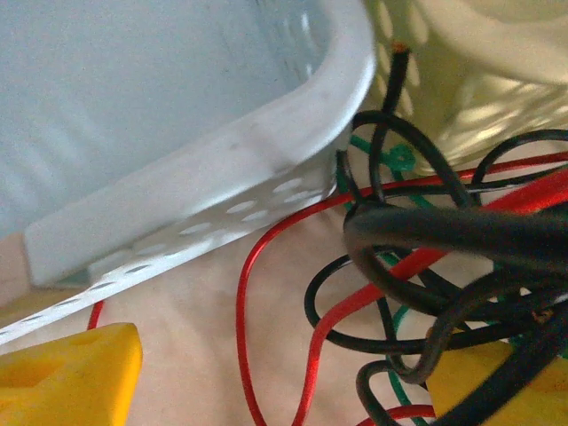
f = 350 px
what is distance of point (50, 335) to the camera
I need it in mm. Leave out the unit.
146

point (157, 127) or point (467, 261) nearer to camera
point (467, 261)

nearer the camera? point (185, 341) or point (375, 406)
point (375, 406)

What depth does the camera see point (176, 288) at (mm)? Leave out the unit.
139

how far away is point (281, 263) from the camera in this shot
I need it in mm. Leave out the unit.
132

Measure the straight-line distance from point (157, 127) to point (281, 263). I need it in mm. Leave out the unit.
81

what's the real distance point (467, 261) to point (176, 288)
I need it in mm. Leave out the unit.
108

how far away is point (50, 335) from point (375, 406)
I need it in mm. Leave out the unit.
134

